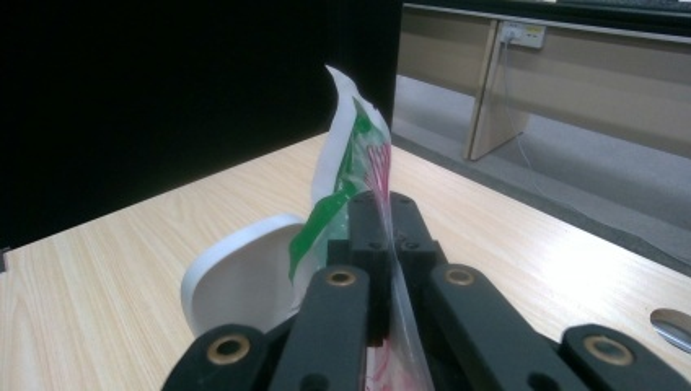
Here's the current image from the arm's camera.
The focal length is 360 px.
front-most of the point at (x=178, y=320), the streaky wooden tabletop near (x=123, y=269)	The point at (x=178, y=320).
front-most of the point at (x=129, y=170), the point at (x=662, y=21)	The point at (x=129, y=170).
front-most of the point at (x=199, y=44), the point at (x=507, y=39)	The point at (x=199, y=44).
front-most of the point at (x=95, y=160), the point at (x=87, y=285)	The point at (x=87, y=285).
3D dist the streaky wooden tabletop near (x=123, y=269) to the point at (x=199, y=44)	27.1 inches.
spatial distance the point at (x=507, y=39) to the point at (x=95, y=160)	63.1 inches.
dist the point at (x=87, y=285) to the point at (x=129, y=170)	22.9 inches.
